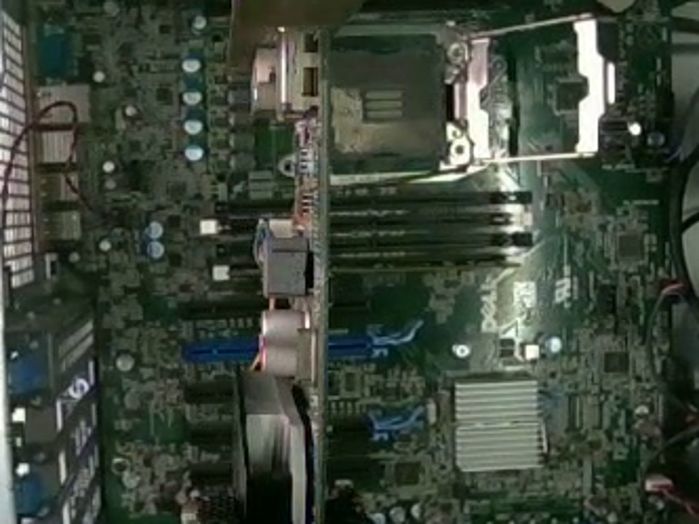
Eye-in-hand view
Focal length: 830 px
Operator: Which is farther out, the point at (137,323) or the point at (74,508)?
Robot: the point at (137,323)
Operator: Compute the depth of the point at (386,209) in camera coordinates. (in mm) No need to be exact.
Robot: about 408 mm
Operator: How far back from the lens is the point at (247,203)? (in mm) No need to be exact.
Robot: about 395 mm
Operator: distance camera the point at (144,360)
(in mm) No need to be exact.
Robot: about 397 mm
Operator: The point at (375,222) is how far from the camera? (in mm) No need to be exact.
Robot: about 407 mm
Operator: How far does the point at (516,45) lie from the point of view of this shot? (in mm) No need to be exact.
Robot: about 414 mm
